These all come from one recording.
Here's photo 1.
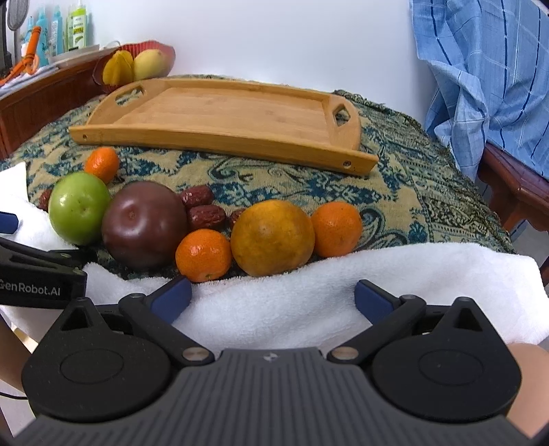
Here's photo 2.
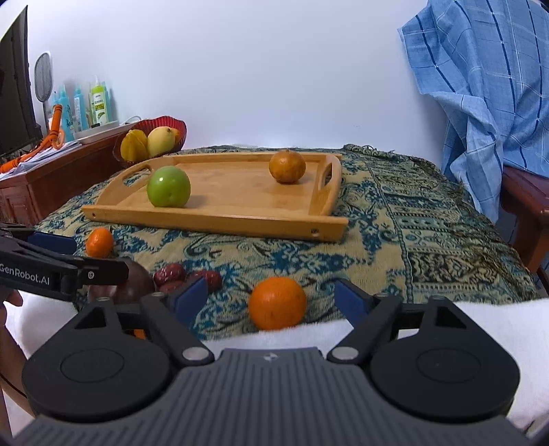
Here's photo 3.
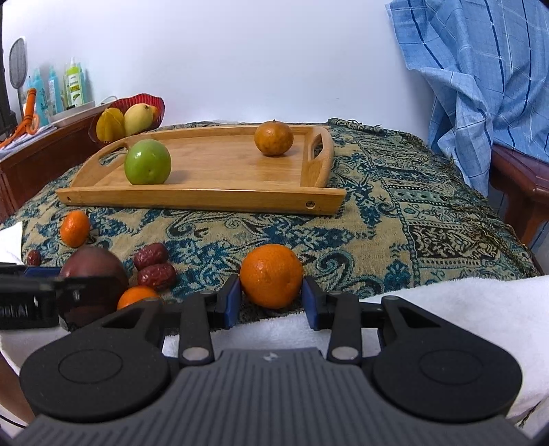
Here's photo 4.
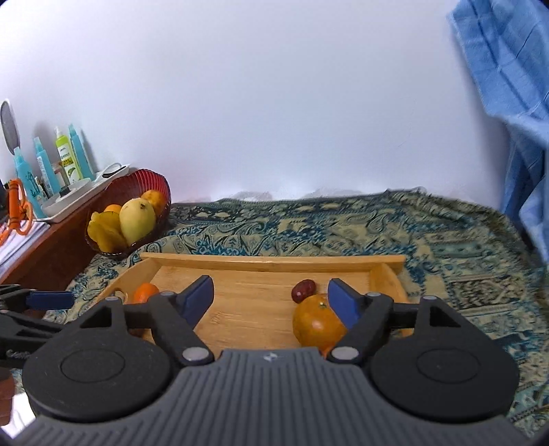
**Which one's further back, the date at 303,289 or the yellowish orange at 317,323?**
date

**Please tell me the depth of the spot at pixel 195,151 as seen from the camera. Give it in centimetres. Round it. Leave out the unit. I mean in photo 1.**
27

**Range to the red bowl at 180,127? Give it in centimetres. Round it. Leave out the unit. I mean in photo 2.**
67

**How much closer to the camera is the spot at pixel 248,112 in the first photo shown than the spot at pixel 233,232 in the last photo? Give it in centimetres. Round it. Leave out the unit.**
8

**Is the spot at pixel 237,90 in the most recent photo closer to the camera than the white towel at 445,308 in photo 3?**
No.

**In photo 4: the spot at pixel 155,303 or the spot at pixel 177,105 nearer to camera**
spot at pixel 155,303

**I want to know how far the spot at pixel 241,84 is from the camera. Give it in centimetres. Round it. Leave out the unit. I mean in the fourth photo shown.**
50

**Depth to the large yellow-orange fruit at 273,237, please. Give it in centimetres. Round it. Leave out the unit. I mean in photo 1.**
14

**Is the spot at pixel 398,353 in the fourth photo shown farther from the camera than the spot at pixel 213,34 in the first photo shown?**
No.

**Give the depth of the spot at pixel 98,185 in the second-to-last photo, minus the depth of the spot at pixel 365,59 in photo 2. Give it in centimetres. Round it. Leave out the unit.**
-28

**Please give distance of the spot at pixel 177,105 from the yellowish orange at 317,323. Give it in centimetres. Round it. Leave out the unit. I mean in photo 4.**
58

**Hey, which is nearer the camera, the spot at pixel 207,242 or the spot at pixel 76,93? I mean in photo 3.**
spot at pixel 207,242

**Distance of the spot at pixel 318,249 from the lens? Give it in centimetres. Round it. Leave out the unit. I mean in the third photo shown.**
21

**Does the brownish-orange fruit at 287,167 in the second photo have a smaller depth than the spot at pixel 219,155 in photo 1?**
No.

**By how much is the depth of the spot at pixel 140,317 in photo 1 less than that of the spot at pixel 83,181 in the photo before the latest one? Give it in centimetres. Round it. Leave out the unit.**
23

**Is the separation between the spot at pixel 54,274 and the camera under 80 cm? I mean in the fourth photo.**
Yes.

